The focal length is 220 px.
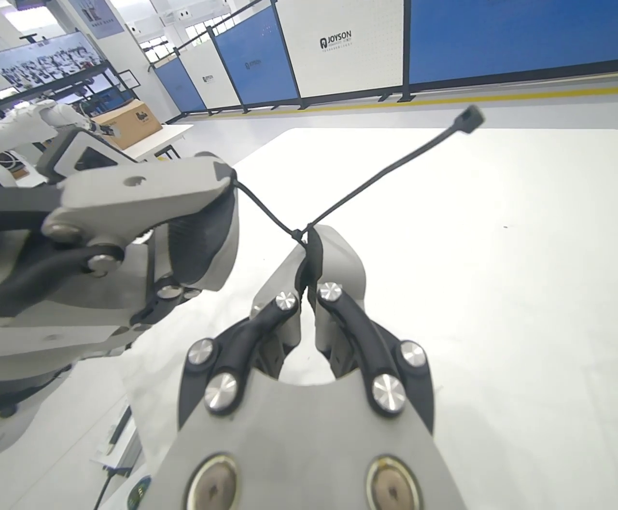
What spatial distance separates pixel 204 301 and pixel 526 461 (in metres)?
0.317

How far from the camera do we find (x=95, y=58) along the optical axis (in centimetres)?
298.8

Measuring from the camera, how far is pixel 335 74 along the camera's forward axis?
241.3 cm

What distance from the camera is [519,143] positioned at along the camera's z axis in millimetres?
317

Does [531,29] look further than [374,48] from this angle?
No

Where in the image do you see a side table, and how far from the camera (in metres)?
(164, 138), 1.300 metres

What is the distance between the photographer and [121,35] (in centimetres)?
325.3

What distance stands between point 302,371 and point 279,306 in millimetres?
149

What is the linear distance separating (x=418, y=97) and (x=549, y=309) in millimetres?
2496

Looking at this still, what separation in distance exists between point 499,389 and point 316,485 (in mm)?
172

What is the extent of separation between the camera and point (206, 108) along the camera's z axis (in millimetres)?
3912

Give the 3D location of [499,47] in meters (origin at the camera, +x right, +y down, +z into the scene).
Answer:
(1.314, -1.438, 1.613)

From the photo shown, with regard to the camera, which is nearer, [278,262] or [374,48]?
[278,262]

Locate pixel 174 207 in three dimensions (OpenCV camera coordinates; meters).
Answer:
(-0.055, -0.011, 0.078)

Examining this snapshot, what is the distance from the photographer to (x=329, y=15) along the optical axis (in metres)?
2.053

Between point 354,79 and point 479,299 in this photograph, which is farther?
point 354,79

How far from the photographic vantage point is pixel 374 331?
7.1 cm

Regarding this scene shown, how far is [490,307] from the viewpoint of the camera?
187mm
